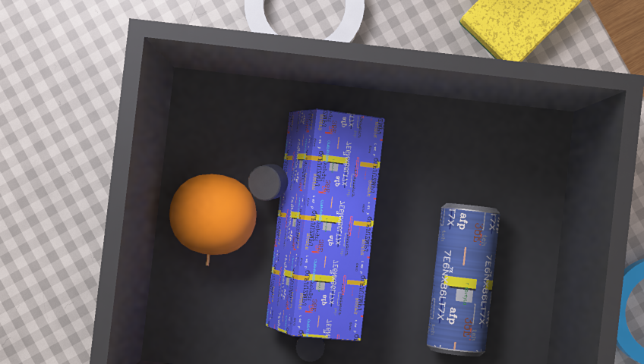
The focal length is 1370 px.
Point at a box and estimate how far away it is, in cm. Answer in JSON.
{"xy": [325, 224], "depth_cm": 118.3}
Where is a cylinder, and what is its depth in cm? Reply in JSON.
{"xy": [267, 182], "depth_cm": 121.3}
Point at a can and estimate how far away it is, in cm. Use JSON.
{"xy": [463, 280], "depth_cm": 121.2}
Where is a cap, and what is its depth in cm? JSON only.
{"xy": [310, 348], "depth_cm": 124.7}
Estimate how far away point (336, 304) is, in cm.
118.7
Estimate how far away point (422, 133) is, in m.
1.268
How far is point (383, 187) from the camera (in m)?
1.267
